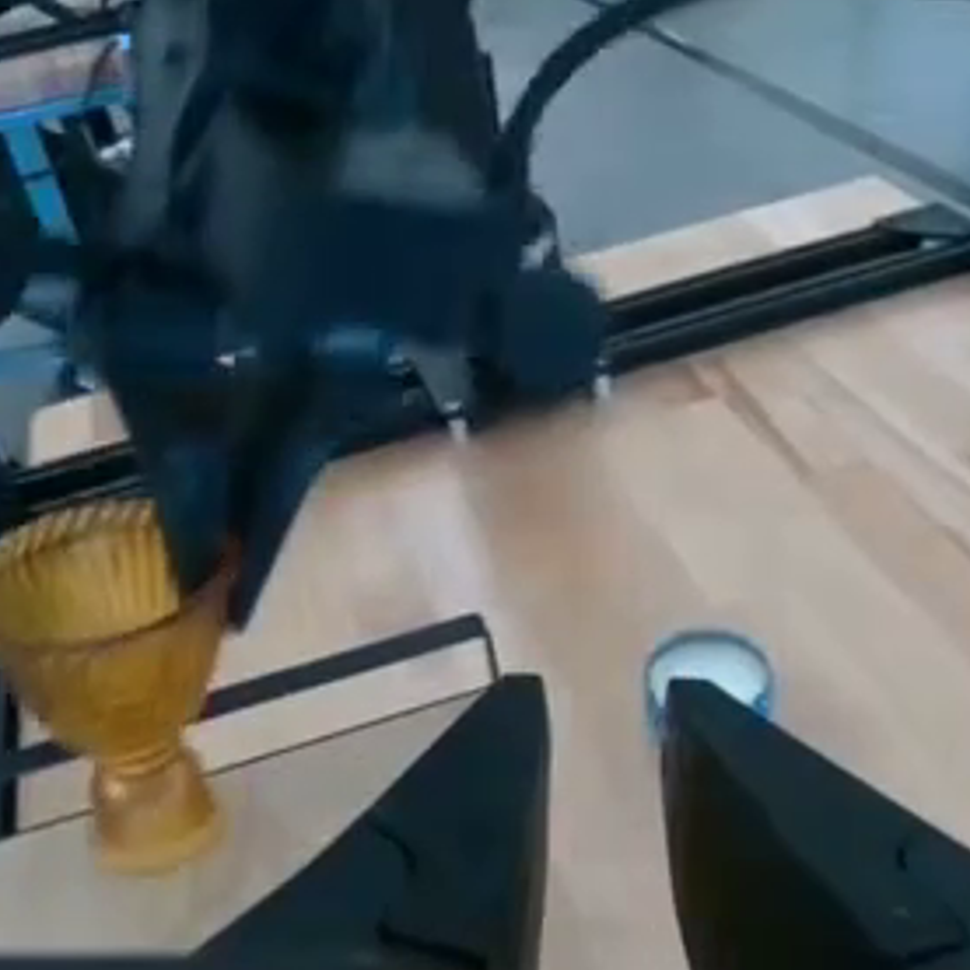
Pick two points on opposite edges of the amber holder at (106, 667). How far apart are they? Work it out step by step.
Actual size ≈ 8.6 cm
Edges: (40, 520), (202, 773)
Apparent size = √((202 - 40)² + (773 - 520)²) = 300 px
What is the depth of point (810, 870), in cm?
7.1
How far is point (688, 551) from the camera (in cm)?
66.2
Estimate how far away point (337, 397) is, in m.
0.278
